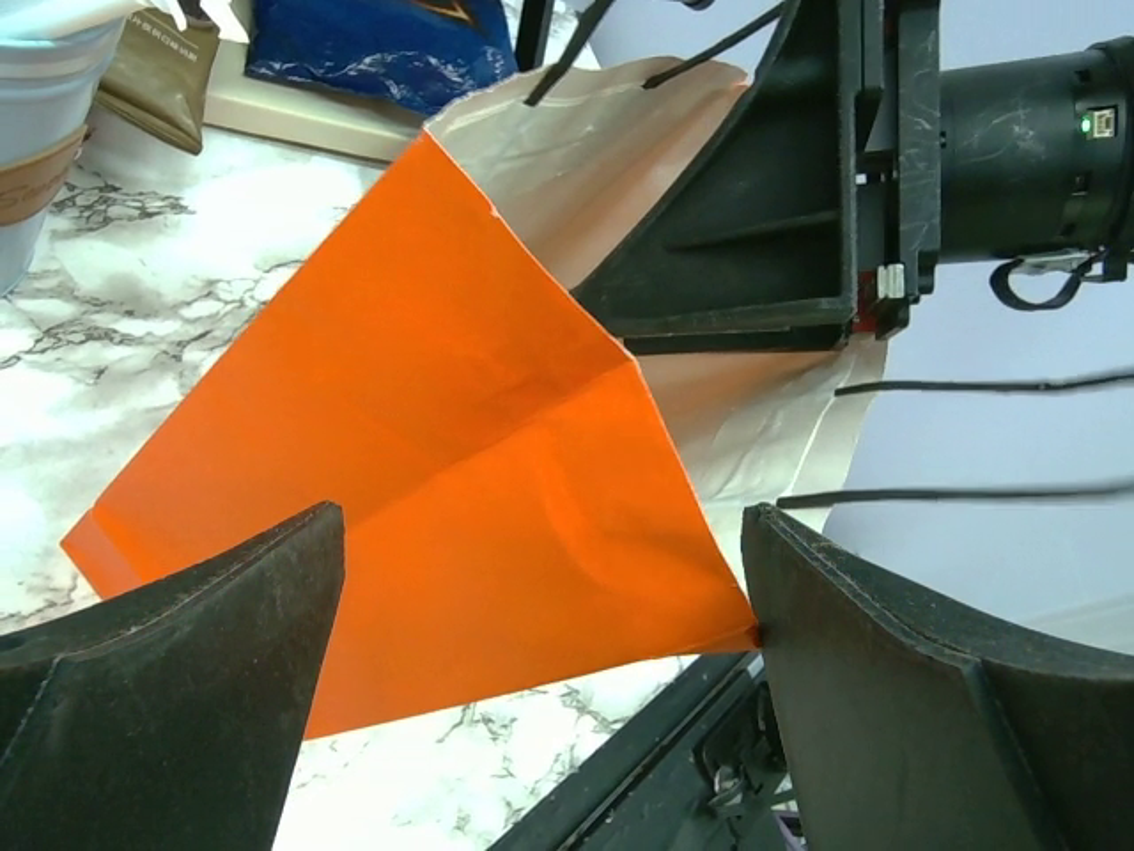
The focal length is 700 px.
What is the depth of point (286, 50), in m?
0.415
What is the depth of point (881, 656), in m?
0.083
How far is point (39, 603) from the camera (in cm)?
26.8
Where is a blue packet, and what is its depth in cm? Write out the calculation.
Location: (419, 54)
Opposite edges: (248, 58), (514, 58)
Apparent size = 514 - 248 = 266 px
True size ~ 17.1 cm
Depth = focal length * true size / apparent size = 700 * 17.1 / 266 = 45.0 cm
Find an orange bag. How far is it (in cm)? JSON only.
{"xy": [422, 385], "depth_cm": 14.1}
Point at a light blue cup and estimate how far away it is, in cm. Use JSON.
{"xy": [48, 78], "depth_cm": 20.2}
